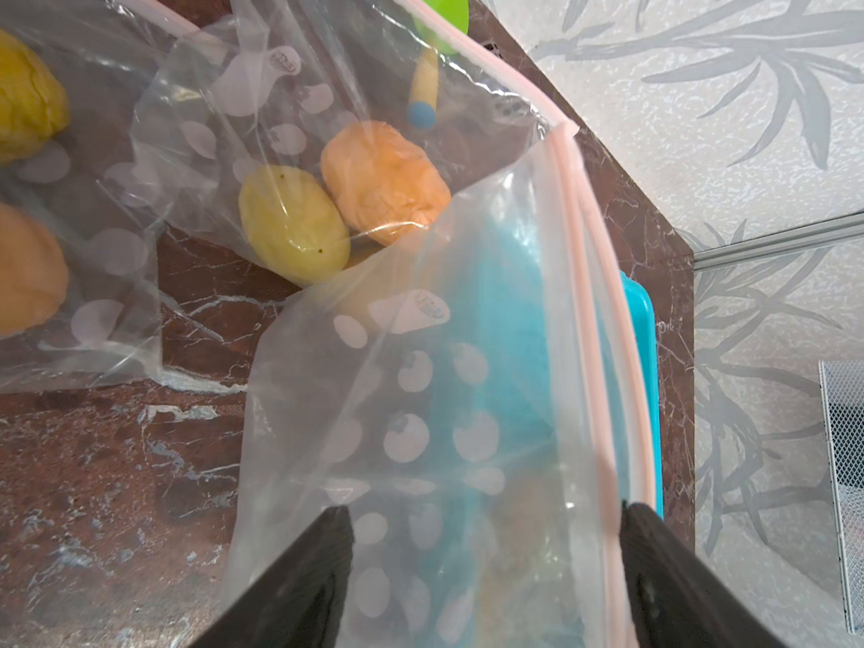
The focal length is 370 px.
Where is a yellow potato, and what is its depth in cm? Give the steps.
Location: (290, 219)
Endpoints: (254, 249), (330, 199)
Size in pixels = √((330 − 254)² + (249 − 199)²) = 91 px
True size ≈ 5.1 cm
Distance from the camera = focal length × true size / size in pixels = 370 × 5.1 / 91 = 20.7 cm
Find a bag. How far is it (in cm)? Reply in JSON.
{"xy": [101, 47], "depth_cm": 21.7}
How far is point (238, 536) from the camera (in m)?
0.233
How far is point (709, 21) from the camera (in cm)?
46.7
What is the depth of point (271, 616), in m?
0.063
